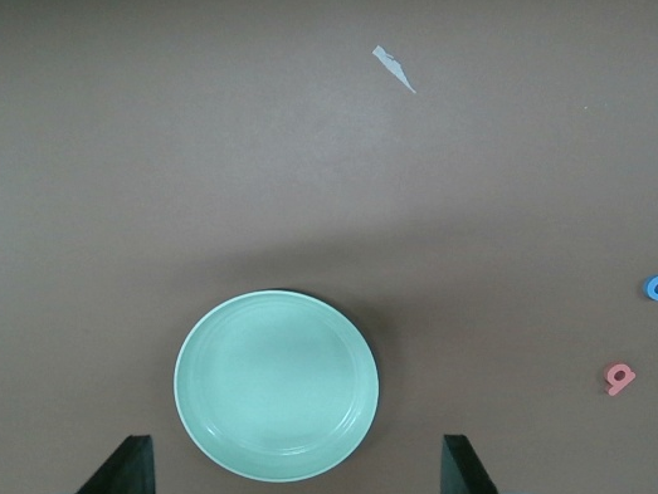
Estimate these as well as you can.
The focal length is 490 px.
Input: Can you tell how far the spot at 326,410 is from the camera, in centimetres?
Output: 48.8 cm.
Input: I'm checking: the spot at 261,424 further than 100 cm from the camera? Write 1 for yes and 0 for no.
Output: 0
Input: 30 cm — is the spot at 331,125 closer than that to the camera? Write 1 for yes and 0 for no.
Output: 0
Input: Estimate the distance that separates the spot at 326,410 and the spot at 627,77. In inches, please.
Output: 16.8 in.
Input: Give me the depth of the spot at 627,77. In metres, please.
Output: 0.448 m.
